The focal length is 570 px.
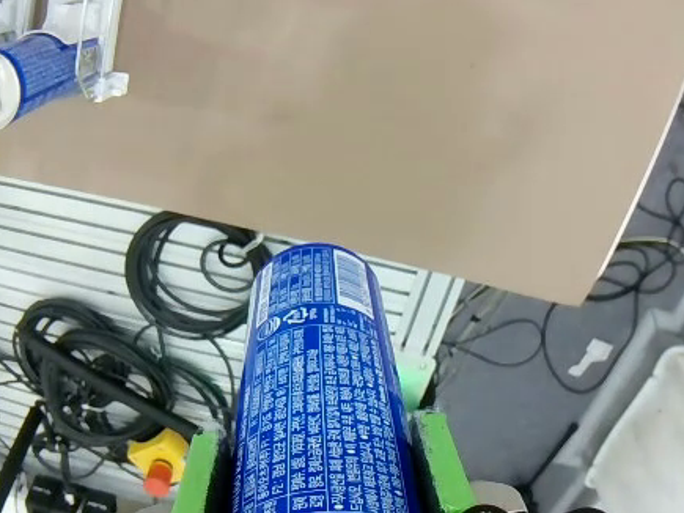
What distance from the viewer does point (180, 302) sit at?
687 mm

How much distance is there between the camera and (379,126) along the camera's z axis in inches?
17.80

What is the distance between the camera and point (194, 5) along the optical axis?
0.407 m

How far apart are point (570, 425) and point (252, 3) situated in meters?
1.785

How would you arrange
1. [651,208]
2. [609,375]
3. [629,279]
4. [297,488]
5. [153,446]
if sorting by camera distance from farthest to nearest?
1. [609,375]
2. [629,279]
3. [651,208]
4. [153,446]
5. [297,488]

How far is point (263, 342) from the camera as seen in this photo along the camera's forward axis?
0.163 m

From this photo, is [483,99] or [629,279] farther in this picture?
[629,279]

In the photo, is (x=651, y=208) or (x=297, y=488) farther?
(x=651, y=208)

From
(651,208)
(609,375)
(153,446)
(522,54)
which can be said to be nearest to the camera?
(522,54)

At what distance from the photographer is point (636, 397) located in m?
1.673

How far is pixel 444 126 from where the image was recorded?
0.451 meters

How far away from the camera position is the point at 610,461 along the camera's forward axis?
5.552 ft

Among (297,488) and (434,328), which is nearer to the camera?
(297,488)

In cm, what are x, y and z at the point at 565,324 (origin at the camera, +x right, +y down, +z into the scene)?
(65.9, 19.6, 159.7)

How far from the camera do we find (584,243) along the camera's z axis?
49.5 centimetres

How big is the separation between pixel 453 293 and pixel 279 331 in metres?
0.550

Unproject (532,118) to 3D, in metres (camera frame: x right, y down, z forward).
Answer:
(0.155, -0.116, 0.447)

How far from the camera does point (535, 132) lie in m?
0.451

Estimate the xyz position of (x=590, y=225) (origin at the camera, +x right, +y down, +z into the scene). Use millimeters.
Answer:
(225, -31, 489)

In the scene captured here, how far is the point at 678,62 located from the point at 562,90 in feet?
0.378

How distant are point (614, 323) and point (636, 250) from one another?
0.247 metres

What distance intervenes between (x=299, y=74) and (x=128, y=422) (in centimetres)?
57.7

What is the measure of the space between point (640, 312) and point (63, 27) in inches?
65.16
